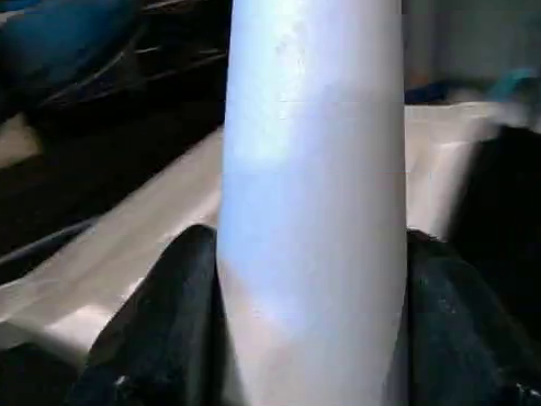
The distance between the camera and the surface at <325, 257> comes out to 8 cm.
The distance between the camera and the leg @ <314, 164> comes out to 9 cm.
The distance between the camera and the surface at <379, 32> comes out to 9 cm.
